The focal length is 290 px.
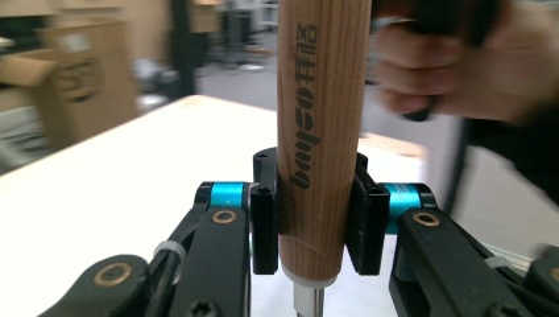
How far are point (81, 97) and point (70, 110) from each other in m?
0.092

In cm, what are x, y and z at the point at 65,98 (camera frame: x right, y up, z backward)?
(-108.3, 30.1, -143.3)

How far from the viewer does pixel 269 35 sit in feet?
17.421

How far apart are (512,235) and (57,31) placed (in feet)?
7.434

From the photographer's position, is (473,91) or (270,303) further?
(270,303)

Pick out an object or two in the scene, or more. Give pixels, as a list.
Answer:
- wooden-handled wire whisk [321, 132]

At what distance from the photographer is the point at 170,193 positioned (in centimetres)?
39.2

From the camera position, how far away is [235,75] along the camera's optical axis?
3.180 m

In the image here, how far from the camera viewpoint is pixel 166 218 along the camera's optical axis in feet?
1.152

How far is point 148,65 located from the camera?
236.1cm

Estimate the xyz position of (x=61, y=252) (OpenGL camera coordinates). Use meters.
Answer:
(-0.231, -0.100, -0.300)

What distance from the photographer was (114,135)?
0.531 m

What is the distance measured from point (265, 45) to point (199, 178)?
4377 millimetres

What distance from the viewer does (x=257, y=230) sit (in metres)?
0.077

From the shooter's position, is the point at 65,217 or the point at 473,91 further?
the point at 65,217

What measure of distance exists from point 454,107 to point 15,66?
1.826 m

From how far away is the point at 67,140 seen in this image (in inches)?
62.31
